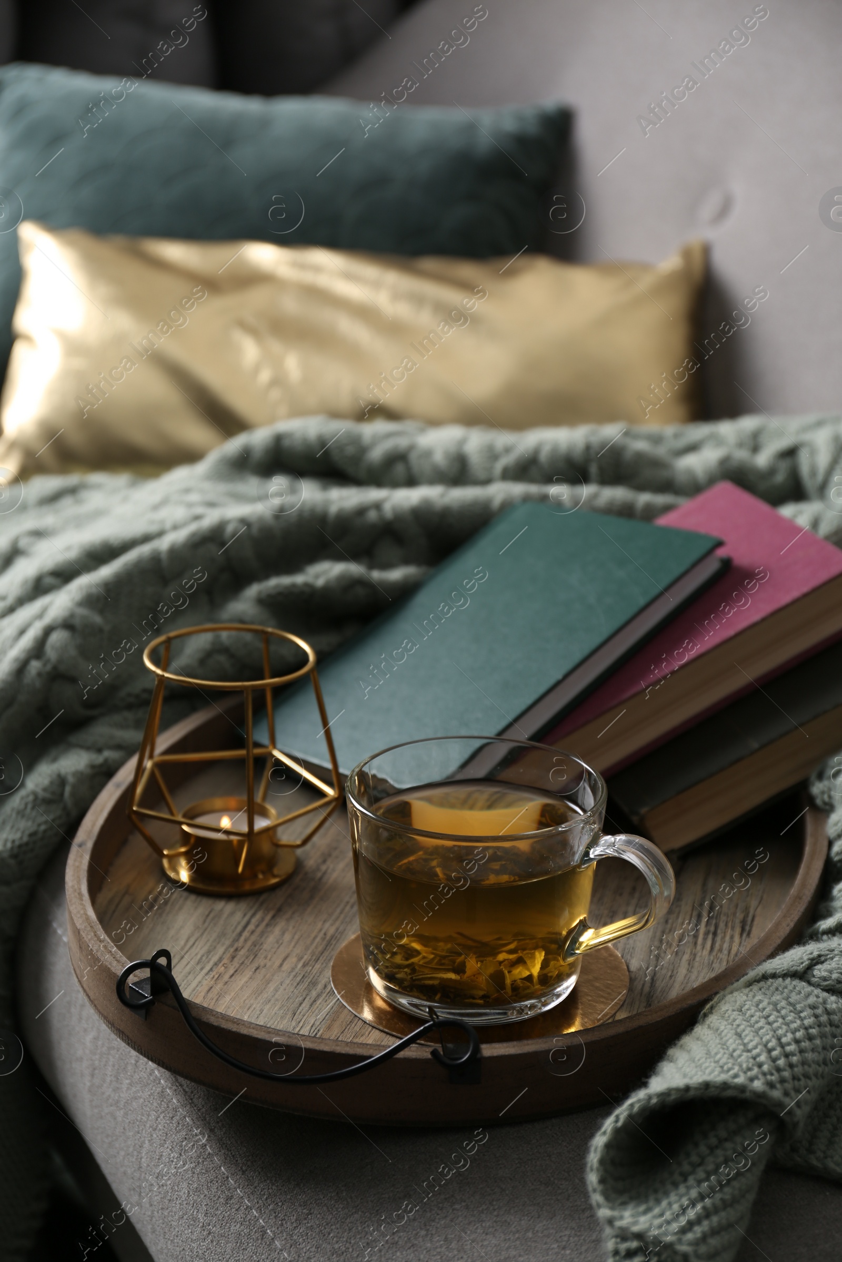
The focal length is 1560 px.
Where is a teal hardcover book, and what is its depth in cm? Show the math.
Position in the image: (500, 632)
Edge pixels: (261, 739), (712, 538)
Span in pixels = √((712 - 261)² + (739 - 538)²) = 494 px
Real span ≈ 23.6 cm
Depth = focal length × real span / span in pixels = 1560 × 23.6 / 494 = 74.5 cm
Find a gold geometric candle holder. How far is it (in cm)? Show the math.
Position in the image: (230, 815)
Edge pixels: (227, 894), (230, 623)
Span in pixels = √((230 - 227)² + (894 - 623)²) = 271 px
Real span ≈ 11.6 cm
Depth = focal length × real span / span in pixels = 1560 × 11.6 / 271 = 66.8 cm
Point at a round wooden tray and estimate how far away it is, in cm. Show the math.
Position in the image: (313, 922)
Edge pixels: (73, 953), (793, 940)
Span in pixels = √((793 - 73)² + (953 - 940)²) = 720 px
Real span ≈ 28.1 cm
Depth = focal length × real span / span in pixels = 1560 × 28.1 / 720 = 60.9 cm
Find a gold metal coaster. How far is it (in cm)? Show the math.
Position in the image: (558, 1020)
Edge pixels: (336, 995), (621, 1000)
Span in pixels = √((621 - 336)² + (1000 - 995)²) = 285 px
Real span ≈ 10.7 cm
Depth = focal length × real span / span in pixels = 1560 × 10.7 / 285 = 58.6 cm
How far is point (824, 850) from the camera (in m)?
0.65
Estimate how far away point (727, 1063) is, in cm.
52.6
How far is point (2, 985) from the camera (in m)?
0.74
